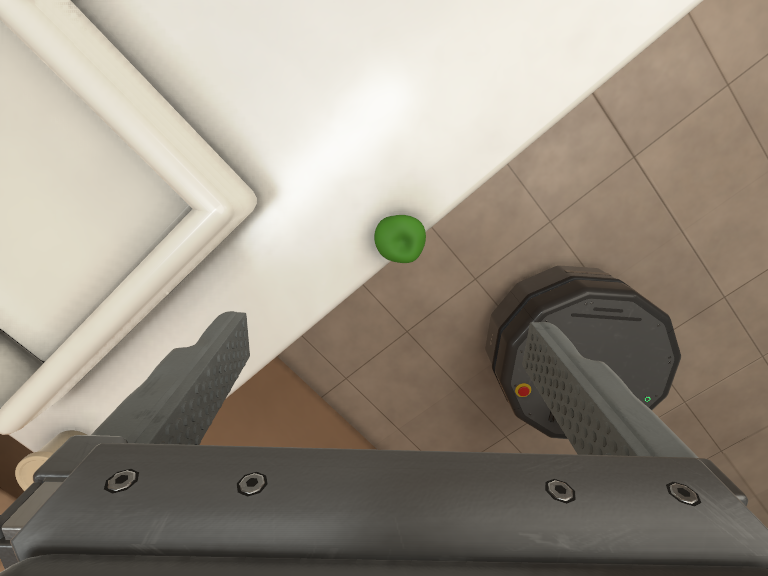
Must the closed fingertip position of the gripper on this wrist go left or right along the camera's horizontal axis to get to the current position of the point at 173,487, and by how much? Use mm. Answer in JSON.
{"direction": "left", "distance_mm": 35}

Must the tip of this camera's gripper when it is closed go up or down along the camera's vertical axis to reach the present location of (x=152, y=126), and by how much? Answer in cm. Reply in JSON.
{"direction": "up", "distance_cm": 15.3}

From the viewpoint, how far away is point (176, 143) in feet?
1.126

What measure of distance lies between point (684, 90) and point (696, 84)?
0.111 feet

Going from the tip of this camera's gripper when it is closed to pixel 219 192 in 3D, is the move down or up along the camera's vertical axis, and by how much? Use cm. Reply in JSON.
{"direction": "up", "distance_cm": 10.3}

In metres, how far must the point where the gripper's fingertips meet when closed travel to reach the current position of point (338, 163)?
0.298

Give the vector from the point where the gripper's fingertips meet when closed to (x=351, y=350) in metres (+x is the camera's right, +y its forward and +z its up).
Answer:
(-0.120, 1.314, -0.208)

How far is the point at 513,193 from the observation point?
50.16 inches

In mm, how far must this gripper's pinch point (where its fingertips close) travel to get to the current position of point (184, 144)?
299

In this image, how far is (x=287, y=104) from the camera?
398mm

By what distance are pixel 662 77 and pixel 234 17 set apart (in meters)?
1.267

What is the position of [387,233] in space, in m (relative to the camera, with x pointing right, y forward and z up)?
(0.004, 0.407, 0.055)

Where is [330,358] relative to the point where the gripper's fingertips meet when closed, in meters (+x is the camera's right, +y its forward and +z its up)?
(-0.199, 1.327, -0.239)

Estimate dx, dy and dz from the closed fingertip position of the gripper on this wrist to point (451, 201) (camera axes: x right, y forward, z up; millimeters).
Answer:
(69, 264, 112)

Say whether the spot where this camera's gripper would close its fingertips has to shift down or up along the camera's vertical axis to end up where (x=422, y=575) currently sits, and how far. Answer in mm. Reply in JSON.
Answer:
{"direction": "down", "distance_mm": 17}

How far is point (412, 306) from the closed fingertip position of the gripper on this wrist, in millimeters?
1254

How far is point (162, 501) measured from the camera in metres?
0.062

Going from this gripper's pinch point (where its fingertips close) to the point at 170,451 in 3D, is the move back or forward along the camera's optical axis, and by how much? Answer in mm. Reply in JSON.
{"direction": "back", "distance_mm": 91}

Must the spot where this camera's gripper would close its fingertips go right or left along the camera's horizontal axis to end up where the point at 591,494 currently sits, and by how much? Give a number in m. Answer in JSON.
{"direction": "right", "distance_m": 0.032}

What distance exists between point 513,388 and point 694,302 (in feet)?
2.422
